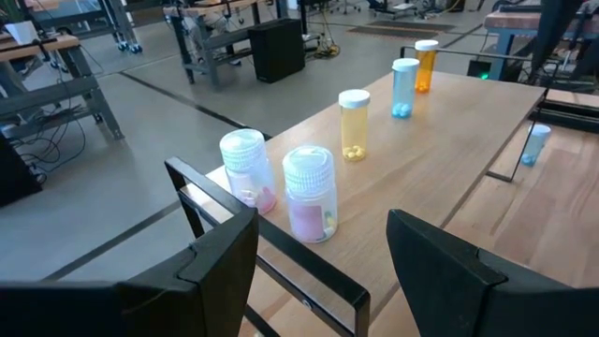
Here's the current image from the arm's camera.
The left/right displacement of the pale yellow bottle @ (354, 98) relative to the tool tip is 3.5 cm right.
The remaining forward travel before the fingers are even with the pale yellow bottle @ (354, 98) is 17.1 cm.
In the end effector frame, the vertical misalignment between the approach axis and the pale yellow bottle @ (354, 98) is 2.5 cm up.
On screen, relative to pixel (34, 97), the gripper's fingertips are lower.
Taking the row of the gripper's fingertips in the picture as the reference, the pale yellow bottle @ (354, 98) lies above it.
